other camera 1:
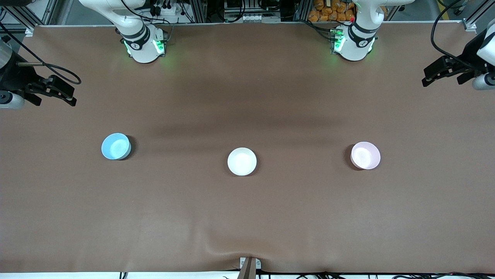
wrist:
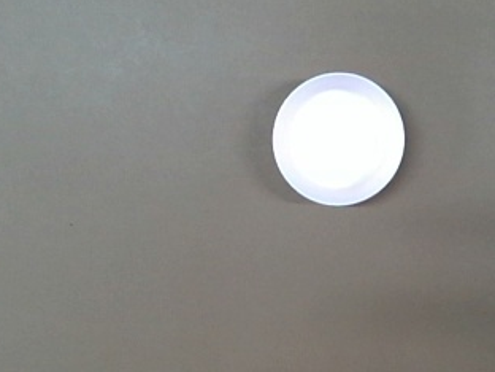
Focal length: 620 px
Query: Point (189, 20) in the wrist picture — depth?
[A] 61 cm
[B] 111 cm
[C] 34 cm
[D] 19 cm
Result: A
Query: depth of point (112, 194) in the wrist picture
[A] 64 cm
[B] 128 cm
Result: A
